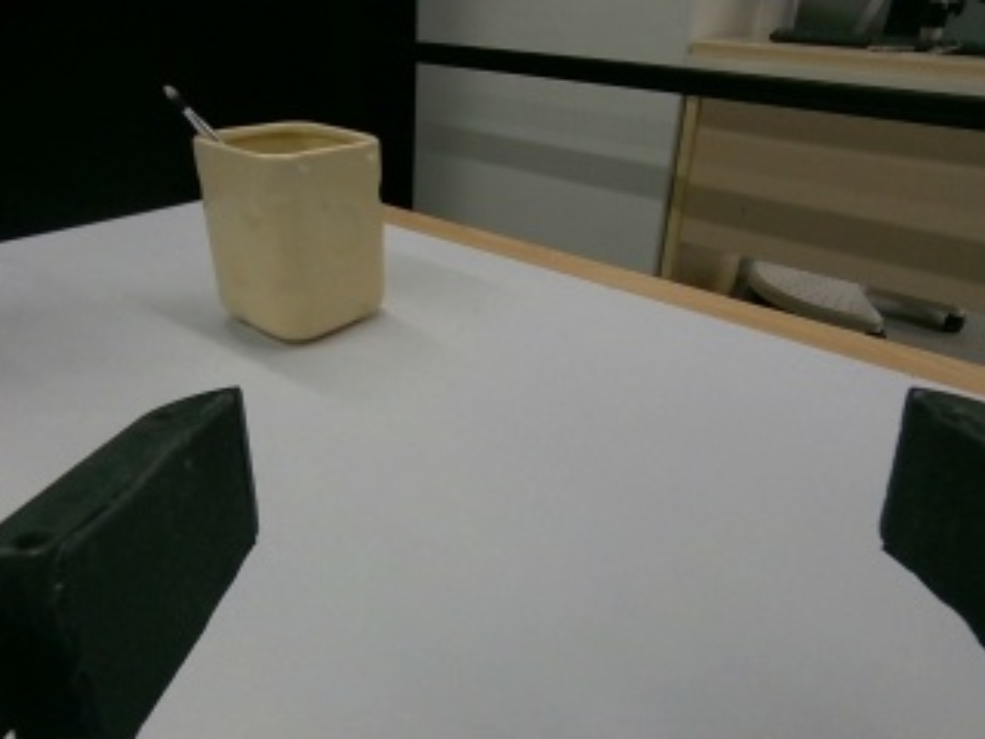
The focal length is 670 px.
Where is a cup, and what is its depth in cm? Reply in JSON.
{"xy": [287, 173], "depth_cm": 33.8}
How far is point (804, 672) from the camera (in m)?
0.21
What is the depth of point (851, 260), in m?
1.38
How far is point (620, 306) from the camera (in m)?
0.46
